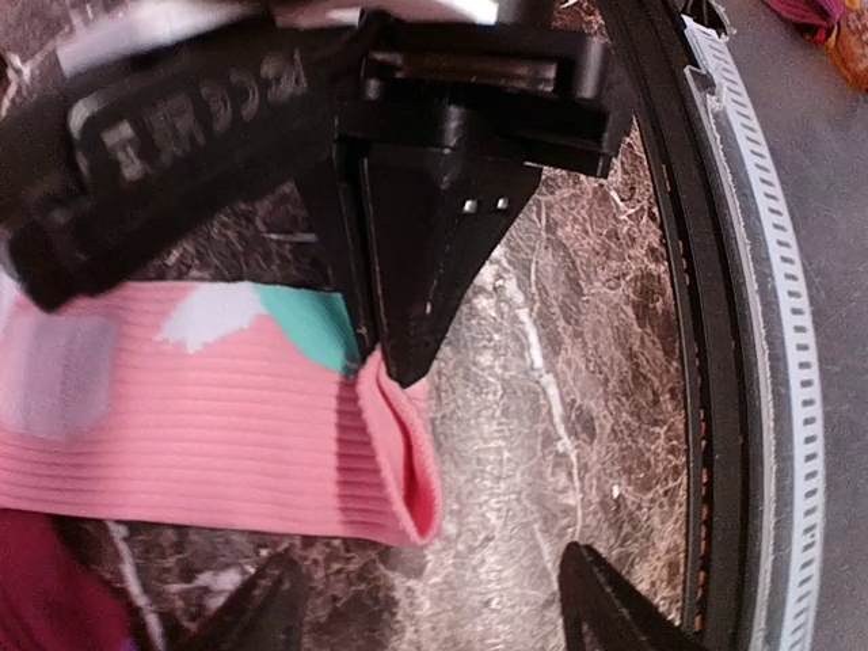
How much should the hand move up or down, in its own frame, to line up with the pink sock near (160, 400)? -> Offset is 0.013 m up.
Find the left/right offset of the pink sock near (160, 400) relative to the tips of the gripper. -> For the pink sock near (160, 400): 0.085 m to the left.
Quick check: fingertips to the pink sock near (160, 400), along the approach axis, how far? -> Roughly 0.046 m ahead of the tips.
